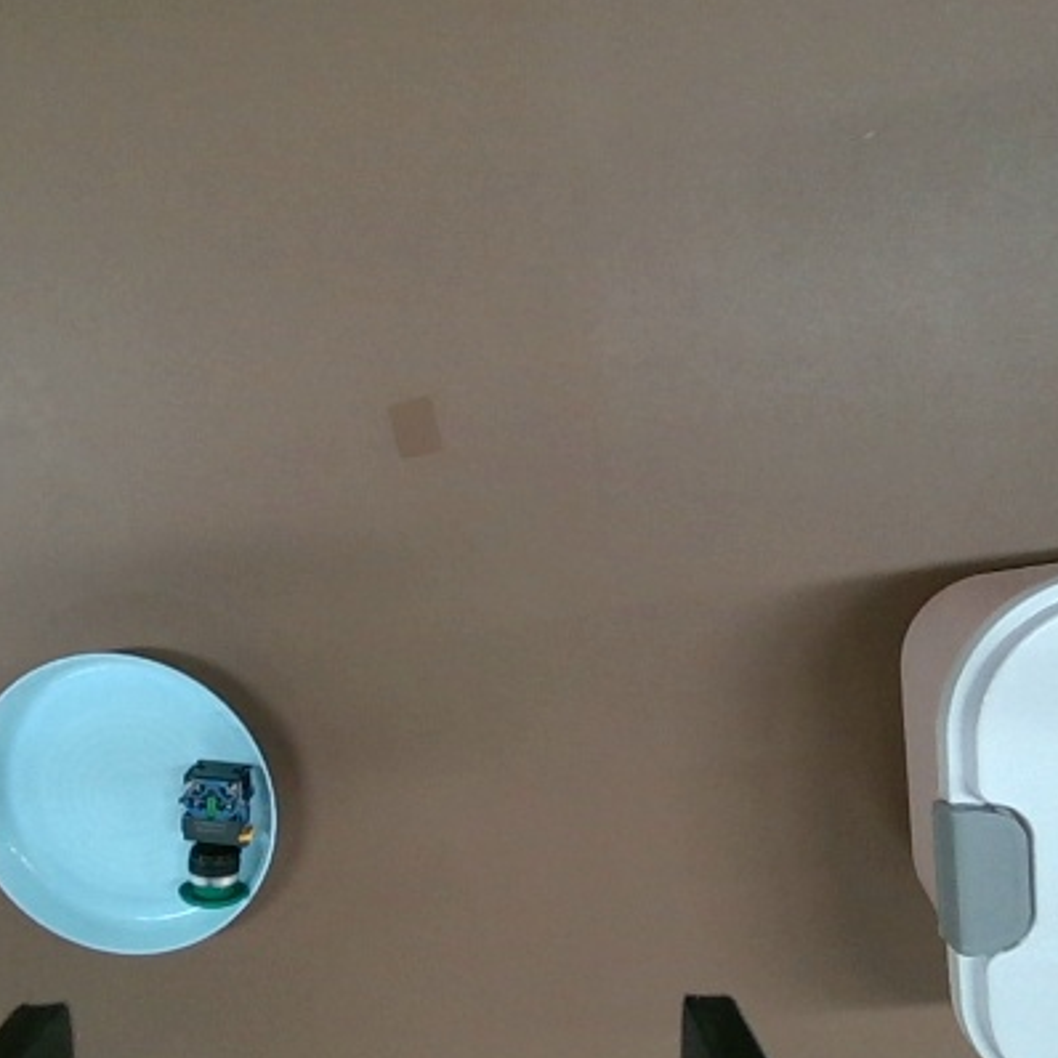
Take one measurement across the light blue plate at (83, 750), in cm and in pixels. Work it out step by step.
Actual span ≈ 18.0 cm
Edges: (120, 655), (120, 952)
Apparent span = 952 - 655 = 297 px
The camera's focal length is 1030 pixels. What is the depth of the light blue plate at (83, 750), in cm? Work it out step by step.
Distance from the camera = focal length * actual span / apparent span = 1030 * 18.0 / 297 = 62.4 cm
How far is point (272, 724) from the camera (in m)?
0.590
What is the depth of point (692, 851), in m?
0.583
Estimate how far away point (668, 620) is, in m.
0.556
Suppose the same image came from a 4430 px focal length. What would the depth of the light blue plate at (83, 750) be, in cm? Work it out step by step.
Distance from the camera = focal length * actual span / apparent span = 4430 * 18.0 / 297 = 268.5 cm
